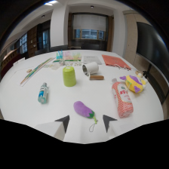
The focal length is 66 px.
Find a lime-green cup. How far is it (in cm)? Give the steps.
Position in the image: (69, 76)
Opposite edges: (69, 66), (69, 86)
Apparent span = 86 − 66 = 20 px
Real span ≈ 10.0 cm
Depth = focal length × real span / apparent span = 66 × 10.0 / 20 = 33.0 cm
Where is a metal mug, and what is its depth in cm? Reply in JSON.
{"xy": [90, 68], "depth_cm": 38.5}
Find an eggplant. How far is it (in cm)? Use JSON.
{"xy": [84, 109], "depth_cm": 21.1}
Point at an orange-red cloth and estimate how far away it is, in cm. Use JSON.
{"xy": [115, 61], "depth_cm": 66.9}
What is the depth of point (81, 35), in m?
3.47
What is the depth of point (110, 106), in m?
0.25
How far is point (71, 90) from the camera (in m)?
0.32
